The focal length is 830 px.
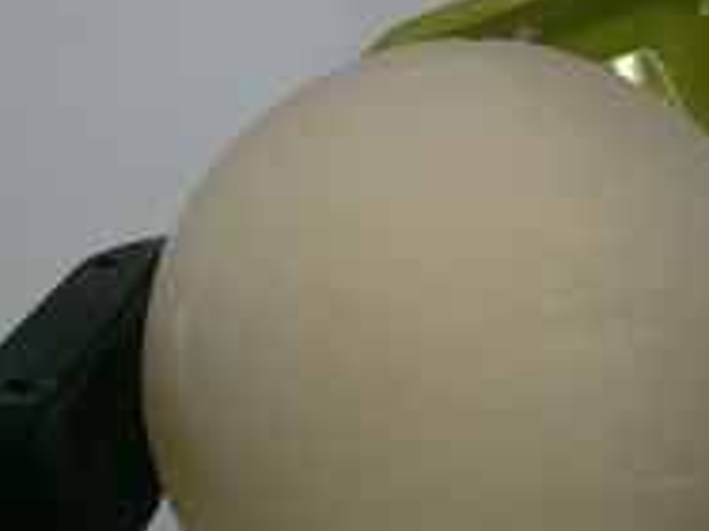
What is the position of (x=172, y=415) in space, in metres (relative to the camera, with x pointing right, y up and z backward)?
(-0.016, -0.013, -0.074)

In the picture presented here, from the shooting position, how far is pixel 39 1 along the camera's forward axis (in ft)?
0.712

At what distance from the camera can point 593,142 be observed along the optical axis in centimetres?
7.0

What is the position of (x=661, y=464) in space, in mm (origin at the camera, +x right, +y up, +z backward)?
(25, -16, -66)

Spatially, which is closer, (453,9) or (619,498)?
(619,498)

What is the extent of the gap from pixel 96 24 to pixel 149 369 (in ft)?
0.535

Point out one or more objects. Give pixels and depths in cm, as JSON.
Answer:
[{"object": "ball", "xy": [479, 358], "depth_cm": 6.7}]

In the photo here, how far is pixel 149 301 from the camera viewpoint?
0.080 m

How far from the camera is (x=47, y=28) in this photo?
0.707 feet

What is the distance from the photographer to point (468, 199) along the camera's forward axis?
0.069 m

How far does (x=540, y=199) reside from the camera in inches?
2.71

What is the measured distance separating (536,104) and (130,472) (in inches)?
1.97

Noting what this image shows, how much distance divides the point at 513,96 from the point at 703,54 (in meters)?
0.131

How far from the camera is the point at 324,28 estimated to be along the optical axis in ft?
0.682

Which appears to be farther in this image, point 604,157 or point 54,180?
point 54,180

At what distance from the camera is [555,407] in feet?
0.215

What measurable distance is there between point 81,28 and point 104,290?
0.155 metres

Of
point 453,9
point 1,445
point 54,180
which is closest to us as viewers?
point 1,445
